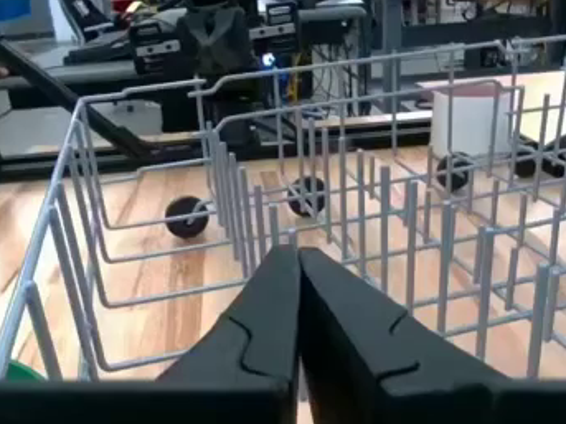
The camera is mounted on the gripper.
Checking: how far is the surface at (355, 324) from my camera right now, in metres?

Approximately 0.07 metres.

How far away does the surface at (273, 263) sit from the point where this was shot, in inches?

Approximately 4 inches.

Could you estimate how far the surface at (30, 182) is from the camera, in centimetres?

Approximately 80 centimetres.

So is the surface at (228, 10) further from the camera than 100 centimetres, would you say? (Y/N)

N.

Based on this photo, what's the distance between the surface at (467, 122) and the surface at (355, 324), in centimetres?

Approximately 65 centimetres.

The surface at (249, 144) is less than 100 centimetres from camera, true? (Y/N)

Y.

